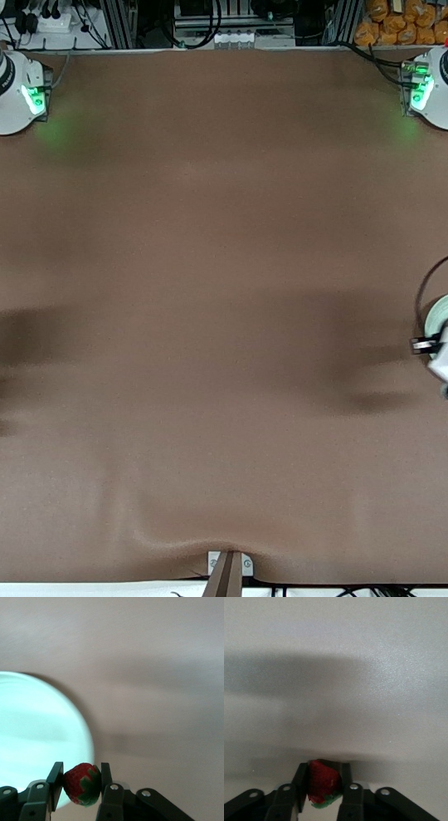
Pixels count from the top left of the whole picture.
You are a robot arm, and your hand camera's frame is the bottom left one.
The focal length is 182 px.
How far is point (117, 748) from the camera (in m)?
0.244
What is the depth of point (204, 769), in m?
0.243
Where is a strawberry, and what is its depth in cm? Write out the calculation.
Pixel: (80, 784)
Edges: (82, 763), (82, 805)
Span in pixels = 805 - 763 = 42 px
Physical span ≈ 3.1 cm
Depth = focal length × physical span / span in pixels = 182 × 3.1 / 42 = 13.4 cm
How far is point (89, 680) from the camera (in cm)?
22.0
